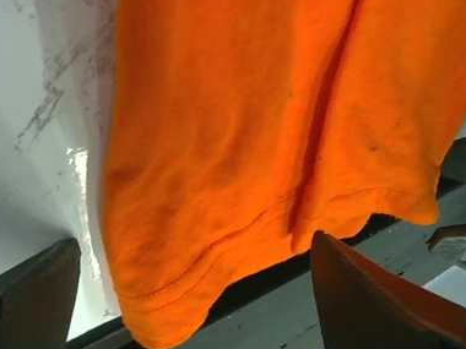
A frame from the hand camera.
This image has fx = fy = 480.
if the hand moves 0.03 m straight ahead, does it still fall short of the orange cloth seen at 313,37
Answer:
yep
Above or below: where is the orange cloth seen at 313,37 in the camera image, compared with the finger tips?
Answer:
The orange cloth seen at 313,37 appears above the finger tips in the camera image.
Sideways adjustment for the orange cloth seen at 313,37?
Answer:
That's 1.5 in to the right.
